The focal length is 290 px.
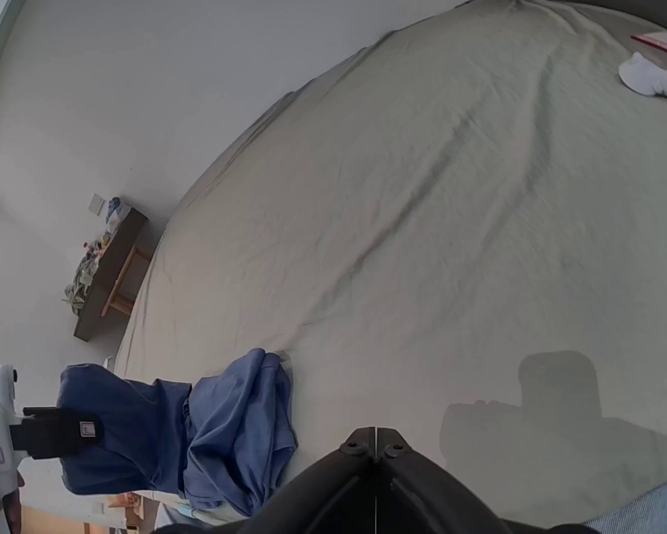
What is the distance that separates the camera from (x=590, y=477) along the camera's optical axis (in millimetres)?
86

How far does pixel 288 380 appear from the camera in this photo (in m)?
0.279

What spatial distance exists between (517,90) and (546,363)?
15.21 inches

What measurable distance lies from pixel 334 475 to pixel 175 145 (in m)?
1.768

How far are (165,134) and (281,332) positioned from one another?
157.0 centimetres

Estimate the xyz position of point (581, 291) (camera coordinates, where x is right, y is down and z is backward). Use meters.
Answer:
(0.173, 0.011, -0.151)

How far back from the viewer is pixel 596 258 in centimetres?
15.3

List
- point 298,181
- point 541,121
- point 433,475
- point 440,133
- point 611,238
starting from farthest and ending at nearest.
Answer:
1. point 298,181
2. point 440,133
3. point 541,121
4. point 611,238
5. point 433,475

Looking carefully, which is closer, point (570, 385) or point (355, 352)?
point (570, 385)

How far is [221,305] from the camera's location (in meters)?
0.478

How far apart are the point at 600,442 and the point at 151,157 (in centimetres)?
196.3

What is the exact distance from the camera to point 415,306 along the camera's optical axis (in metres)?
0.235

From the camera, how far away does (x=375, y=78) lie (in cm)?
66.7

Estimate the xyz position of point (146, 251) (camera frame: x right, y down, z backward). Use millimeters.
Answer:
(-1299, -151, -1758)

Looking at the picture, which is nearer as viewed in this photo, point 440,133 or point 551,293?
point 551,293

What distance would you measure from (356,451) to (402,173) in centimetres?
33.6

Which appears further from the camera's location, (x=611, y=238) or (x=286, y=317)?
(x=286, y=317)

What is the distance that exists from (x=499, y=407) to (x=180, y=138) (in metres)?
1.755

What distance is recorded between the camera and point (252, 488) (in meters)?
0.205

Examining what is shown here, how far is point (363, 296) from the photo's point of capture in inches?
10.99

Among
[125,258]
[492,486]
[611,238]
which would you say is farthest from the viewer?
[125,258]

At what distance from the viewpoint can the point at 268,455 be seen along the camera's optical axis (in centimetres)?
21.5

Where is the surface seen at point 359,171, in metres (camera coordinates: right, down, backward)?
(0.036, -0.143, -0.417)
